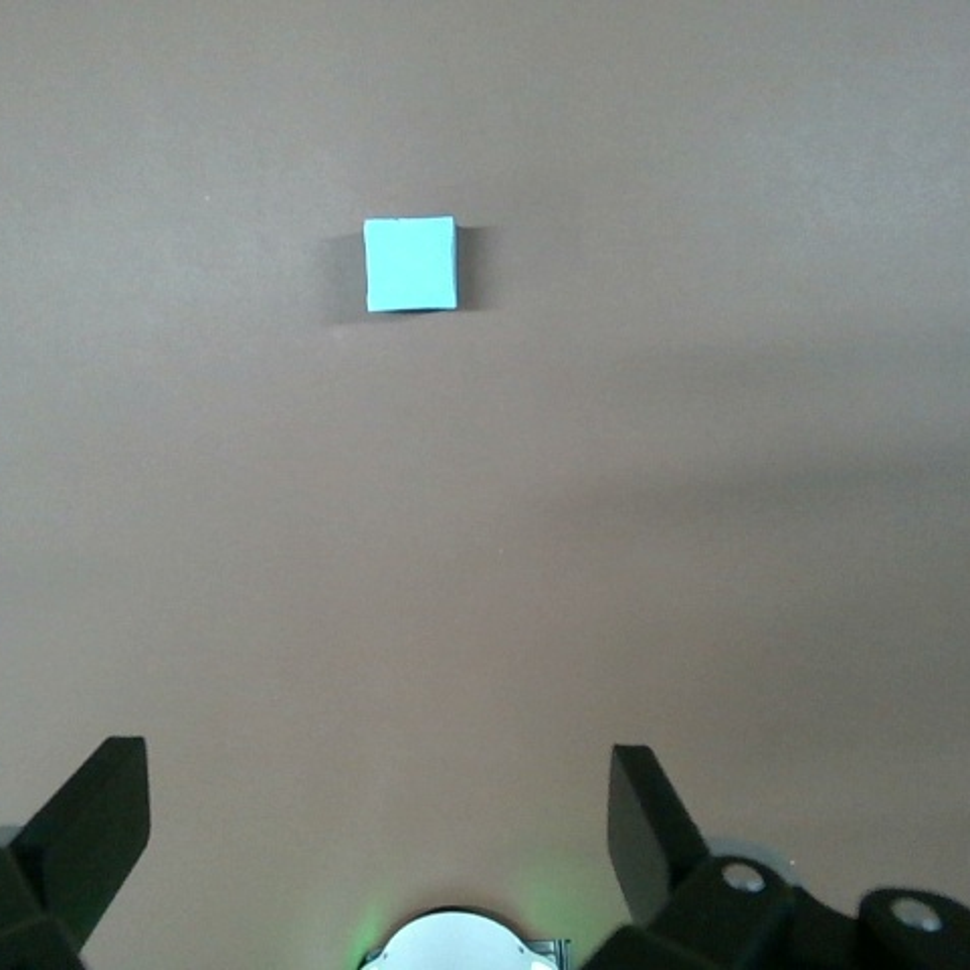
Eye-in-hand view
**Quick one: depth of the light blue block at pixel (411, 253)?
a) 519 mm b) 1089 mm**
a)

**In the wrist image, what vertical offset does the light blue block at pixel (411, 253) have from the end effector's pointing axis?
a) down by 189 mm b) up by 189 mm**
b)

